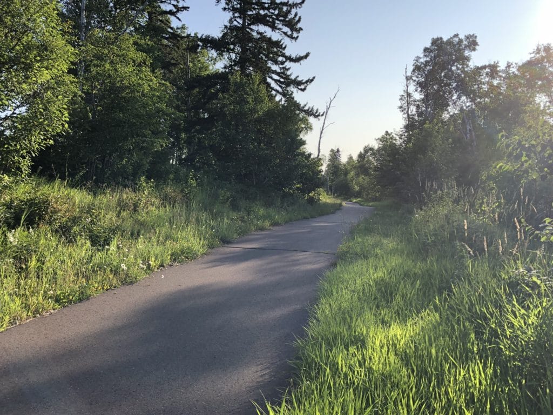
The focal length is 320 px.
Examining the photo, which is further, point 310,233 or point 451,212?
point 310,233

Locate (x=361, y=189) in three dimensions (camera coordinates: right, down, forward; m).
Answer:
(19.11, -4.09, 71.56)

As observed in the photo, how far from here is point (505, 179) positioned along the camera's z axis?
8.59m

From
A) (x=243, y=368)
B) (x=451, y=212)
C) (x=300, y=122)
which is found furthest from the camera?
(x=300, y=122)

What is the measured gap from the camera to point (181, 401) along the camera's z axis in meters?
2.32

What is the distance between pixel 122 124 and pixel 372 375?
35.6 feet

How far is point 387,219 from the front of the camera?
42.5 feet

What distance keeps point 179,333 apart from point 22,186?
19.7 ft

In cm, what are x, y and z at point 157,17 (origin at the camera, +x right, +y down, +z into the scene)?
(-760, -1216, 2028)

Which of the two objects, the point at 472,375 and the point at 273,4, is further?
the point at 273,4

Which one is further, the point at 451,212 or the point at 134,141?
the point at 134,141

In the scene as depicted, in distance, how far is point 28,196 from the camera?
6148mm

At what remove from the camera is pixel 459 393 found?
2.11 m

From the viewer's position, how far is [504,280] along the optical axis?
3930 mm

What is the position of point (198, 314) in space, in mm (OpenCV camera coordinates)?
(-961, 1320, 3898)

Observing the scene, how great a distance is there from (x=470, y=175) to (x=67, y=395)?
52.6ft

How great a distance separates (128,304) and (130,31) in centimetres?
1593

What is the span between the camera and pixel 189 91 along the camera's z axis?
22703 mm

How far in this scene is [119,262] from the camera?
529cm

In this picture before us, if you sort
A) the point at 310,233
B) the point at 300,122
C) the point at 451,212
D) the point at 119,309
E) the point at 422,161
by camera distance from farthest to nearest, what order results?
the point at 300,122 > the point at 422,161 > the point at 310,233 > the point at 451,212 > the point at 119,309

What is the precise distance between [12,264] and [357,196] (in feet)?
239

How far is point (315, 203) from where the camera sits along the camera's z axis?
72.1ft

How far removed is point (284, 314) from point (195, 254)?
3.39m
